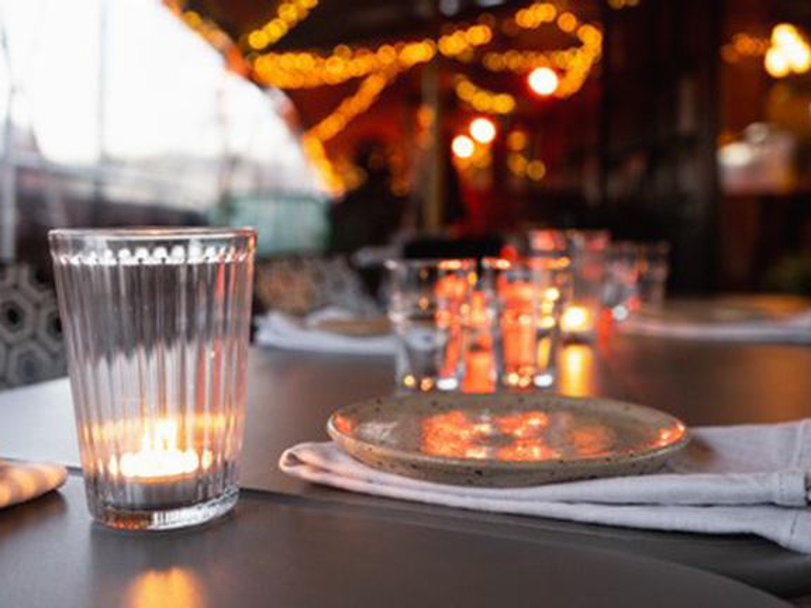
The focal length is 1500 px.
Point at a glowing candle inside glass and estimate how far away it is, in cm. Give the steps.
Pixel: (161, 469)
Edge pixels: (114, 479), (211, 453)
Size in pixels = √((211 - 114)² + (479 - 453)²) = 100 px
True size ≈ 3.9 cm
Distance = focal length × true size / size in pixels = 1500 × 3.9 / 100 = 58.5 cm
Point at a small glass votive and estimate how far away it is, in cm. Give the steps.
Pixel: (156, 369)
Edge pixels: (151, 228), (165, 527)
Size in pixels = √((165 - 151)² + (527 - 228)²) = 299 px
True size ≈ 11.6 cm
Distance = focal length × true size / size in pixels = 1500 × 11.6 / 299 = 58.2 cm
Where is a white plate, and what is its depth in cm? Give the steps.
Pixel: (507, 437)
Edge pixels: (330, 434), (687, 439)
Size in pixels = √((687 - 330)² + (439 - 434)²) = 357 px
True size ≈ 16.7 cm
Distance = focal length × true size / size in pixels = 1500 × 16.7 / 357 = 70.2 cm
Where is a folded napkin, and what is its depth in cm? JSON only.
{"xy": [663, 498], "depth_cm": 60.2}
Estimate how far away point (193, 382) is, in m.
0.59
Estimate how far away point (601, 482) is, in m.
0.61
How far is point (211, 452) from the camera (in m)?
0.60
